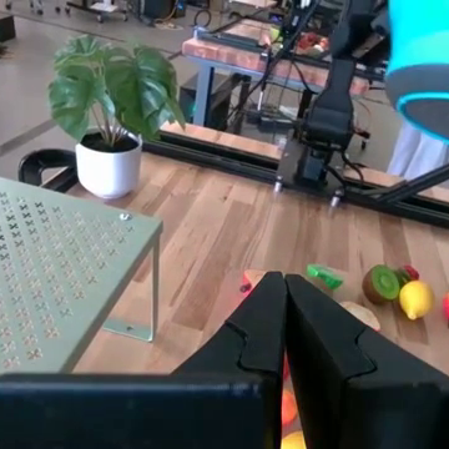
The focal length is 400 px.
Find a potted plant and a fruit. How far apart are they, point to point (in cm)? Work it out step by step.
Potted plant: at (114, 105), depth ≈ 48.8 cm
Fruit: at (415, 297), depth ≈ 51.0 cm
Gap across the image ≈ 44.4 cm
Depth gap = 51.0 - 48.8 = 2.2 cm
Straight-line distance = √(gap across the image² + depth gap²) = √(44.4² + 2.2²) = 44.5 cm
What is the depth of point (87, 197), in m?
0.621
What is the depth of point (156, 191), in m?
0.679
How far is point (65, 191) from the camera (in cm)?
62.7
